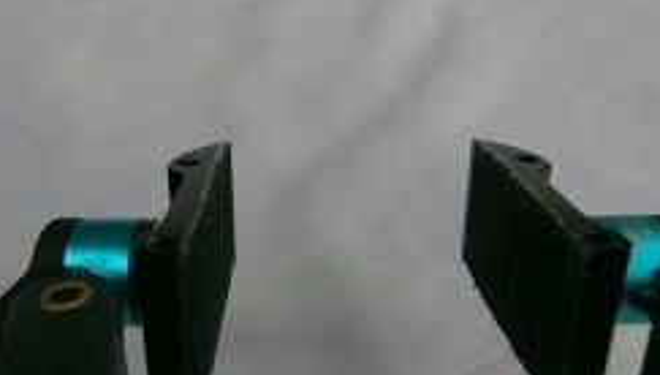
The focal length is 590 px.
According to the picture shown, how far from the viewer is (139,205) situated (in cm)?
17.6

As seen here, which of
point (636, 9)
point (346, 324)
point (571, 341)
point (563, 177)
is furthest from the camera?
point (636, 9)

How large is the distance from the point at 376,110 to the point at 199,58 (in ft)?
0.214

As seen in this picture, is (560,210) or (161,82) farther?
(161,82)

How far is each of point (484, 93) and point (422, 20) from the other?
0.039 m

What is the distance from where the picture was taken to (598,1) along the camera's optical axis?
0.221 meters

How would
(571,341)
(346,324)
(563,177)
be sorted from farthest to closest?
(563,177) > (346,324) > (571,341)

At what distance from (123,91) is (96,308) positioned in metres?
0.149

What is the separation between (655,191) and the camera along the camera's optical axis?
0.180 meters

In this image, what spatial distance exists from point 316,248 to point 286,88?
0.060m

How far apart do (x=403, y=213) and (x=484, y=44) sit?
0.074 metres

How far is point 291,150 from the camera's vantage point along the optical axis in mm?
186

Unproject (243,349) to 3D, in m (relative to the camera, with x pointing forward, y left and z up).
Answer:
(0.155, 0.023, -0.042)

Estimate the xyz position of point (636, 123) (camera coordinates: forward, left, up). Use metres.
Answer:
(0.193, -0.097, 0.020)

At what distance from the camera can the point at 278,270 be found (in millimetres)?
166

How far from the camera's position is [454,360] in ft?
0.505

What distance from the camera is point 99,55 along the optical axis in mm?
207

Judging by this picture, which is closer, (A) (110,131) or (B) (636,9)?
(A) (110,131)

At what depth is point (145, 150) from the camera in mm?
186

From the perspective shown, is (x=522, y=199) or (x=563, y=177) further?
(x=563, y=177)

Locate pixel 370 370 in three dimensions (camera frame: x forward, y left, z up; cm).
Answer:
(15.2, -1.0, -4.6)

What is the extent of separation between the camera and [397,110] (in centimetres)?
19.4

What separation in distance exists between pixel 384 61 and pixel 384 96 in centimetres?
1.6
